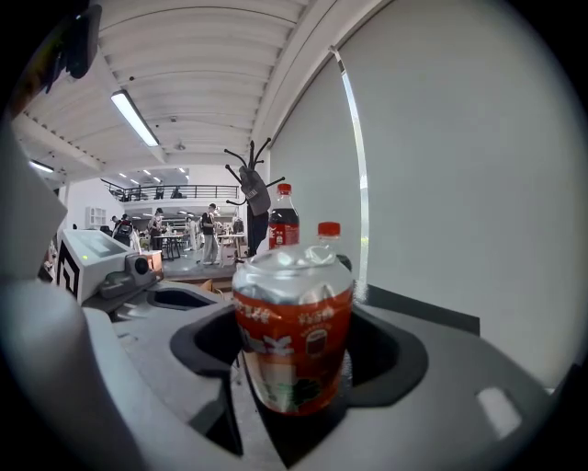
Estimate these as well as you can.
Which is the far one, the surface at (310, 207) or the surface at (262, 122)? Answer: the surface at (262, 122)
is the surface at (286, 107) closer than 200 cm to the camera Answer: yes
What's the range from the camera to the surface at (283, 353)? Answer: 6.7 cm
If you measured straight from the surface at (182, 140) to the surface at (288, 271) with a ruler, what would you get? Answer: 324.4 cm
